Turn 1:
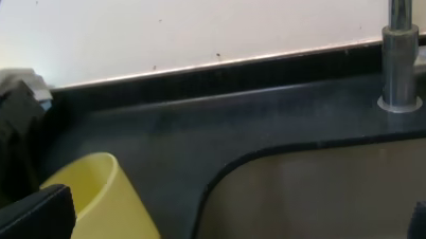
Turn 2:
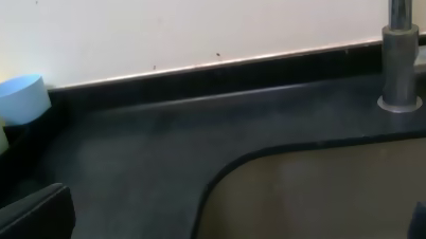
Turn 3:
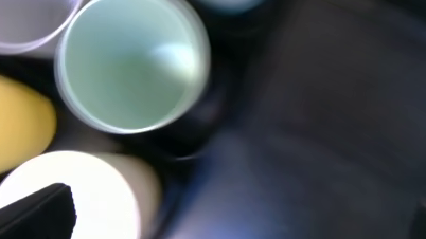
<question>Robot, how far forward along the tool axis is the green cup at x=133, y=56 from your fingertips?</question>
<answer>about 149 mm</answer>
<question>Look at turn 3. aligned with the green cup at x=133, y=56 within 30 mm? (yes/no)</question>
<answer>no</answer>
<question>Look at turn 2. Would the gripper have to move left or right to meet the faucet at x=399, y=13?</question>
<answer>right</answer>
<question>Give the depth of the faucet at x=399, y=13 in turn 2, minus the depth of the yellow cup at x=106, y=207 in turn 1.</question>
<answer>130 mm</answer>
